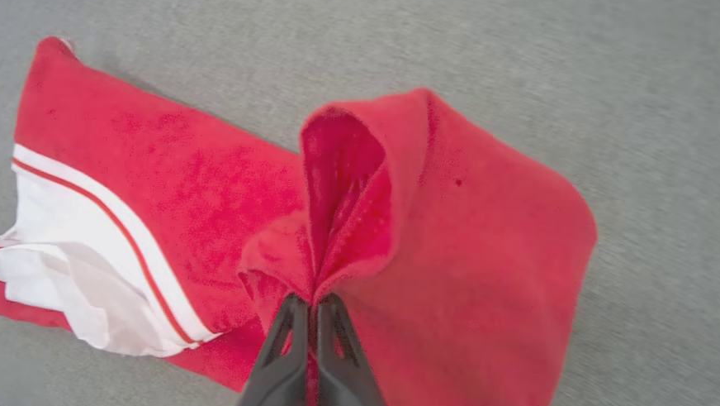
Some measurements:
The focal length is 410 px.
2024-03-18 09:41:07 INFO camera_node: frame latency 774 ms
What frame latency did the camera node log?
The camera node logged a frame latency of 774 ms.
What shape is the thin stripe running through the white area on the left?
A gentle curve
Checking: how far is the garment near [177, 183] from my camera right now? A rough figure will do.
199 mm
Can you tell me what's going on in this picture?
A dark two-fingered gripper is pinching a piece of red and white fabric that lies on a grey surface.
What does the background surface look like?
Plain, grey and finely textured
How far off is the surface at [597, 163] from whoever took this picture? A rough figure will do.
206 mm
